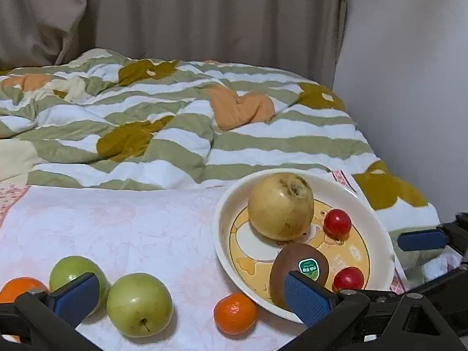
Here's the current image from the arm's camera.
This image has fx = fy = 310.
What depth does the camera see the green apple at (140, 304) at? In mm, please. About 225 mm.
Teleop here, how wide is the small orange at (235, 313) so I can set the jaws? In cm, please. About 3.8 cm.
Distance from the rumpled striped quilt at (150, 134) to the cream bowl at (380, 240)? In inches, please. About 22.7 in.
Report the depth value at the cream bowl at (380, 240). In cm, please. About 29.6 cm.
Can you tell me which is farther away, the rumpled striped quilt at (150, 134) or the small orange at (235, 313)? The rumpled striped quilt.
